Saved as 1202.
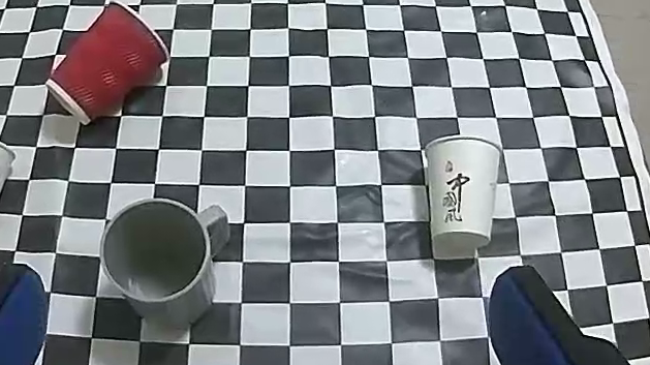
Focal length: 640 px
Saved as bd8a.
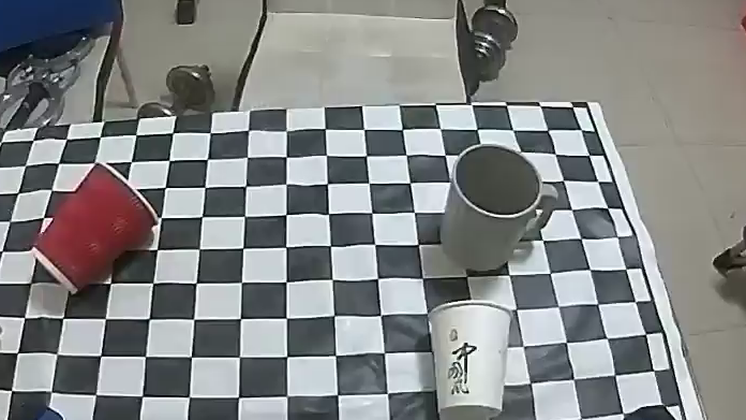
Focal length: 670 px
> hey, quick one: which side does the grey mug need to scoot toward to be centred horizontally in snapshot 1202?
right
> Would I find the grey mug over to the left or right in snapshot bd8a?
right
